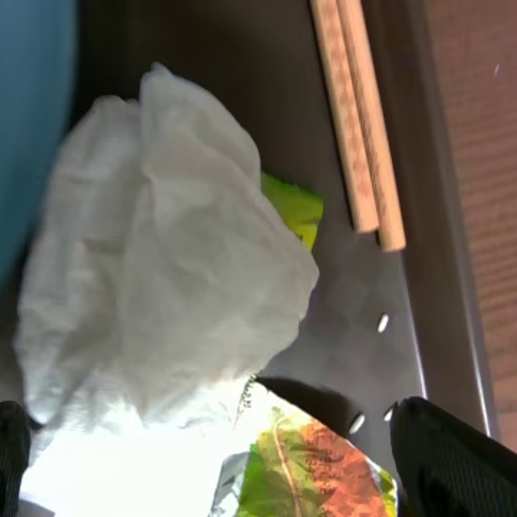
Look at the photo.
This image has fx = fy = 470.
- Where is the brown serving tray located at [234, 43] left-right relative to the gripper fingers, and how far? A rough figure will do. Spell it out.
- right by eight millimetres
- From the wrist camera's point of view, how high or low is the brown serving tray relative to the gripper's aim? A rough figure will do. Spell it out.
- up by sixty-nine millimetres
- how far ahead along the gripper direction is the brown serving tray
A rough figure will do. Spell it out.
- ninety-two millimetres
